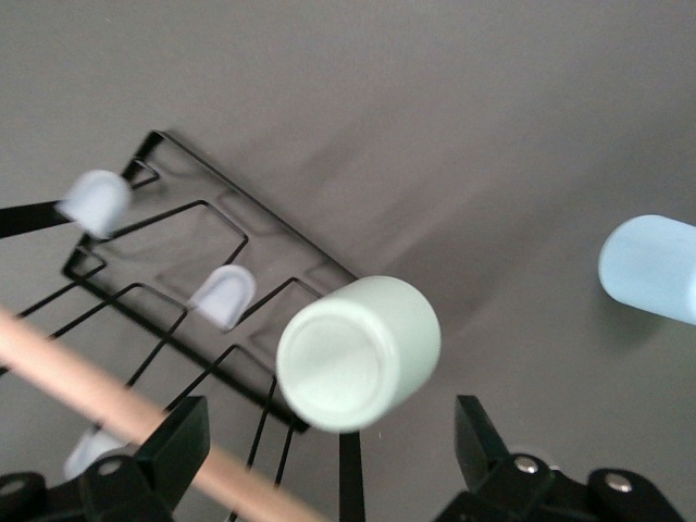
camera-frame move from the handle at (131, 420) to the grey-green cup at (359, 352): 86 mm to the right, 23 mm up and 13 mm forward
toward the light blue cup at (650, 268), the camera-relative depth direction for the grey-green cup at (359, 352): farther
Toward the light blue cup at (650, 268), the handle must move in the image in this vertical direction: up.
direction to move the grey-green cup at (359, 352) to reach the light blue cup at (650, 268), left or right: right
